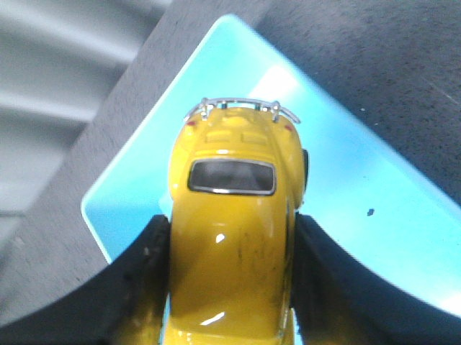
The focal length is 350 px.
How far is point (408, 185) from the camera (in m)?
0.296
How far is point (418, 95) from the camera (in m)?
0.302
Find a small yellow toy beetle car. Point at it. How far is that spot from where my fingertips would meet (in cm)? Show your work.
Where the fingertips would meet: pixel (229, 258), depth ≈ 11.6 cm
Small yellow toy beetle car: pixel (239, 162), depth ≈ 10.4 cm
Ahead = object depth - fingertip depth = 10.4 - 11.6 = -1.2 cm
Right of the fingertips ≈ 0.3 cm
Down from the fingertips ≈ -3.2 cm
Distance = sqrt(ahead^2 + right^2 + down^2) = sqrt((-1.2)^2 + 0.3^2 + (-3.2)^2) = 3.4 cm
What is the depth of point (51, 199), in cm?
54.2
